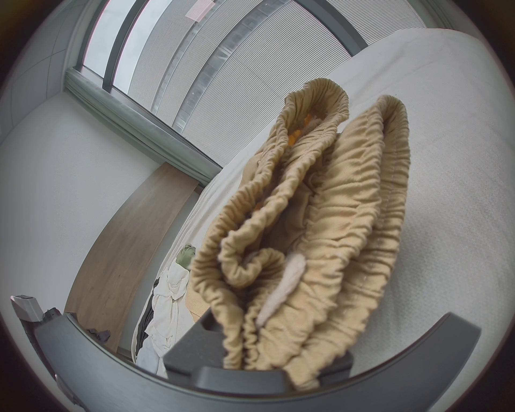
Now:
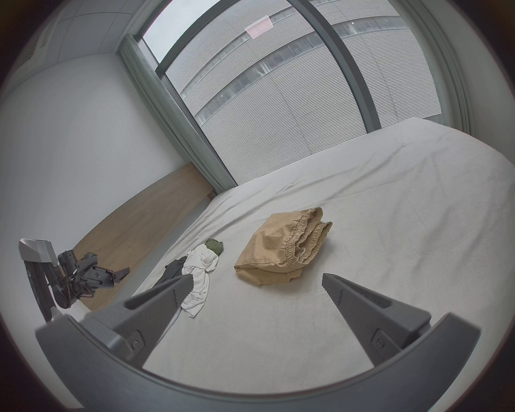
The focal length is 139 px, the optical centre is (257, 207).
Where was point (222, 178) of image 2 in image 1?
[203, 167]
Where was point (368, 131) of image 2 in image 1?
[355, 56]
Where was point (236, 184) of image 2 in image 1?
[221, 168]
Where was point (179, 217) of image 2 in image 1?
[166, 226]
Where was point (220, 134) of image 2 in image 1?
[185, 120]
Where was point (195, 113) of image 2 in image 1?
[153, 109]
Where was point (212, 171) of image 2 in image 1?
[189, 163]
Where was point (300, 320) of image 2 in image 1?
out of view
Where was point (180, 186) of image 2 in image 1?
[159, 192]
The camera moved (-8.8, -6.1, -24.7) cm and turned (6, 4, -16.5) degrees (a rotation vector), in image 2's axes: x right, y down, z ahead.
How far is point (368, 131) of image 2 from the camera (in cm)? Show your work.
Match in image 1: (355, 56)
Lens distortion: too large to triangulate
Depth: about 82.7 cm
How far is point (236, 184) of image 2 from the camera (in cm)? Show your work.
Match in image 1: (221, 168)
Lens distortion: small
Without the rotation = (221, 168) rotated by (-6, -4, 16.5) degrees = (222, 173)
Disparity in x = 222 - 236 = -14 px
Pixels from centre = 222 - 257 = -35 px
Depth = (focal length * move right - pixels from centre * move ahead) / disparity = (139 * (-8.8) - (-35) * (-24.7)) / (-14) = (-1223.2 - 864.5) / (-14) = -2087.7 / (-14) = 149.1 cm
